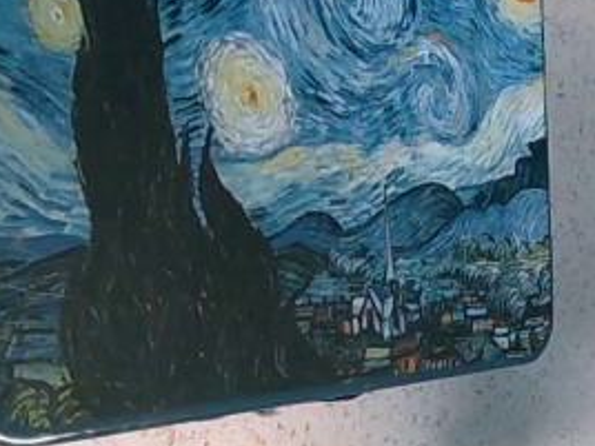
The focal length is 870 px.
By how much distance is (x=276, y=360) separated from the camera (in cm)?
17.1

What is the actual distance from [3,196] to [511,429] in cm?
27.3

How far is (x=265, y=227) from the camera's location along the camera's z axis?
17.3 cm

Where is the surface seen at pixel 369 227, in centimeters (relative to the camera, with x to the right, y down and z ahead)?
(1.6, 0.1, 19.4)

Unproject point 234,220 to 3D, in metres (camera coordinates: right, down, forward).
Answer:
(-0.012, 0.000, 0.168)

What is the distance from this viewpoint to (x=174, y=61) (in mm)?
162

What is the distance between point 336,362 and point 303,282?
1.9cm

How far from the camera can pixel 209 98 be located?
0.548ft

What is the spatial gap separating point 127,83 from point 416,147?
78 millimetres

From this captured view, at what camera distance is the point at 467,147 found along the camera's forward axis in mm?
222

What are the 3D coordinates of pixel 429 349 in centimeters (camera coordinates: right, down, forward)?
(3.2, 3.0, 20.4)

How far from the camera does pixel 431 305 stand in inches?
8.13

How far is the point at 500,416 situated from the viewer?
1.153 feet

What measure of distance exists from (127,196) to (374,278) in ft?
0.209

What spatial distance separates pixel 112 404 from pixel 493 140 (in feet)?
0.427

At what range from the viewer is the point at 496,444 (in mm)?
347

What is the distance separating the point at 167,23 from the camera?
6.38 inches

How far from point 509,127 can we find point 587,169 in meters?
0.203

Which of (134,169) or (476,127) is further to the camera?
(476,127)

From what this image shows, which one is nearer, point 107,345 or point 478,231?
point 107,345

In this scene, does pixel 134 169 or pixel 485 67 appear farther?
pixel 485 67
